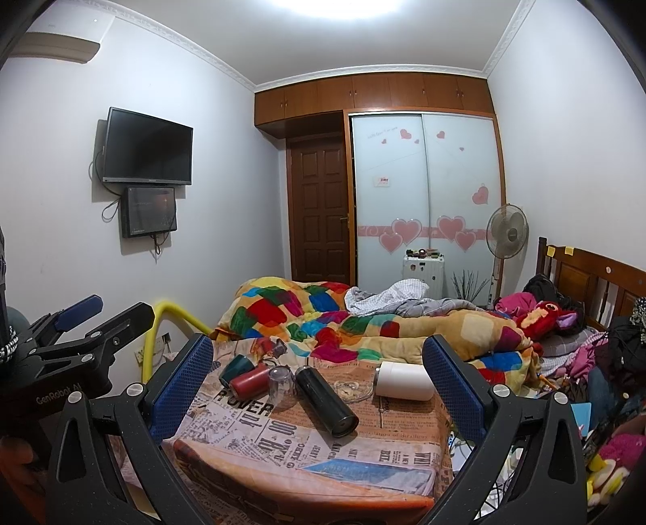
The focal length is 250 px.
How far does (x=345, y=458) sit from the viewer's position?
1.193 ft

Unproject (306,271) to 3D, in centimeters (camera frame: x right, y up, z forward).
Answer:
(-12.3, -5.9, 331.5)

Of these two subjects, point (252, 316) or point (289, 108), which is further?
point (289, 108)

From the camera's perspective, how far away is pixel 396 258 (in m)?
2.332

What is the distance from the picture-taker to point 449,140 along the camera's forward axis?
1.925m

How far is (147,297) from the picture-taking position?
131.1 centimetres

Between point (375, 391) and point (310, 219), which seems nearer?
point (375, 391)

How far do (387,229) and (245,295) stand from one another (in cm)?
159.3

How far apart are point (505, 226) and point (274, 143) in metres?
2.794

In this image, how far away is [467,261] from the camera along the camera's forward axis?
207.9 cm

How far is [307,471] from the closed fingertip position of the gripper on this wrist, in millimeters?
396

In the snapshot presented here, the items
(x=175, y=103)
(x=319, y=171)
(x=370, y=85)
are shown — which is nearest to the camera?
(x=175, y=103)

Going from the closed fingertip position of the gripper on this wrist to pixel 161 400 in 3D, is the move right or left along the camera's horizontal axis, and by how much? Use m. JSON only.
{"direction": "left", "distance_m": 0.055}

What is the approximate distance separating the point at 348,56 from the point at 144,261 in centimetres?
245.5

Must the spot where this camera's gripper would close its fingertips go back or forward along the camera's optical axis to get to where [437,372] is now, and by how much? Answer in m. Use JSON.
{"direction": "back", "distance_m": 0.035}

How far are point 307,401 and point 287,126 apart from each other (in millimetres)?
2823

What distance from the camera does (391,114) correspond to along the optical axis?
205.6 centimetres

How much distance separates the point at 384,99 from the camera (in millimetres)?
1997

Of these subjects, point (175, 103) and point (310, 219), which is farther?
point (310, 219)

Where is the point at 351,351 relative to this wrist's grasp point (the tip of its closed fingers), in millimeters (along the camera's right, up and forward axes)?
(132, -281, 764)

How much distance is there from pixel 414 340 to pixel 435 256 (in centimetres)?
135.1

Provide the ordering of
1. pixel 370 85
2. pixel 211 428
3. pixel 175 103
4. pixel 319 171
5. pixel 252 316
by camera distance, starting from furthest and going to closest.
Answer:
1. pixel 319 171
2. pixel 370 85
3. pixel 175 103
4. pixel 252 316
5. pixel 211 428

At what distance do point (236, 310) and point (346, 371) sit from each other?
0.621 metres

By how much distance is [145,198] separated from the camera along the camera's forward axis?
46.99 inches

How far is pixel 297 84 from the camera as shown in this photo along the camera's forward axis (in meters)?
2.210

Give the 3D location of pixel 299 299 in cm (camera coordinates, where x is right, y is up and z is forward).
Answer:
(-8.1, -16.4, 128.1)

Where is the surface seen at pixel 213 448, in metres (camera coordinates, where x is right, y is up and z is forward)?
(-0.211, -0.375, 0.385)
